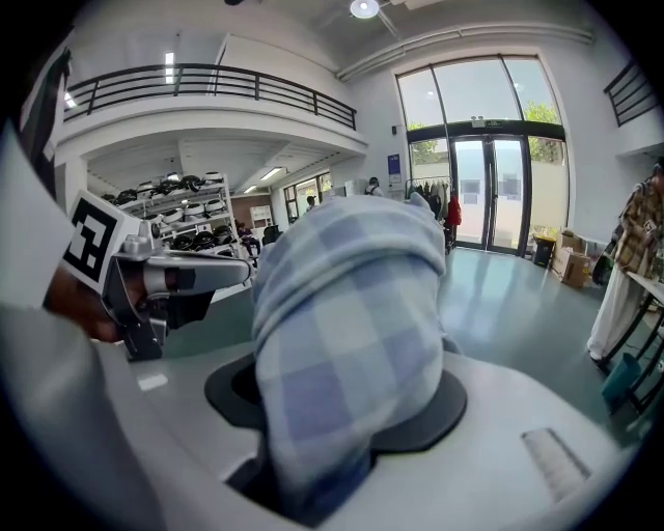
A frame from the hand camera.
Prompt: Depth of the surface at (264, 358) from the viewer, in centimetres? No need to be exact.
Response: approximately 7 centimetres

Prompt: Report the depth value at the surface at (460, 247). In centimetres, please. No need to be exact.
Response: approximately 303 centimetres

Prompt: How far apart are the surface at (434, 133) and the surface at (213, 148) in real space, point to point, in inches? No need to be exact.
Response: approximately 182 inches

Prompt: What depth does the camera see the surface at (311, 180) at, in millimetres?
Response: approximately 5787 millimetres

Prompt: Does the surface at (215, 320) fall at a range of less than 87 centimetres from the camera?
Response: no

